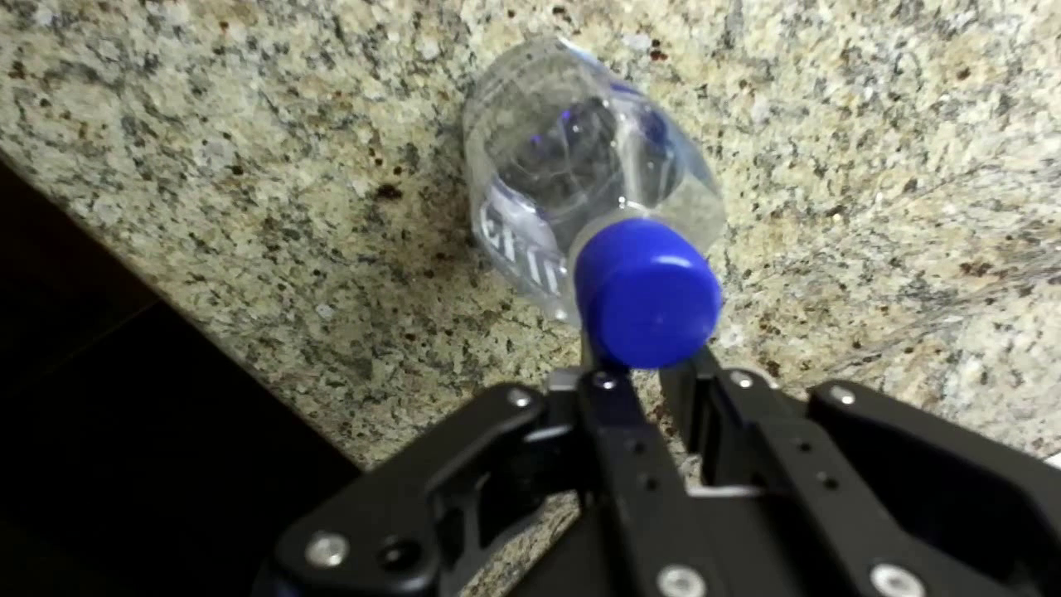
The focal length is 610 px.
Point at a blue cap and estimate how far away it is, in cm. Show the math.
Location: (659, 314)
Edge pixels: (616, 225), (677, 362)
Apparent size = √((677 − 616)² + (362 − 225)²) = 150 px
Real size ≈ 3.3 cm
Distance from the camera = focal length × real size / apparent size = 610 × 3.3 / 150 = 13.4 cm
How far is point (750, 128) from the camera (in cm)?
29.9
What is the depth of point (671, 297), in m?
0.12
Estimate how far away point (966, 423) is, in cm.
25.7
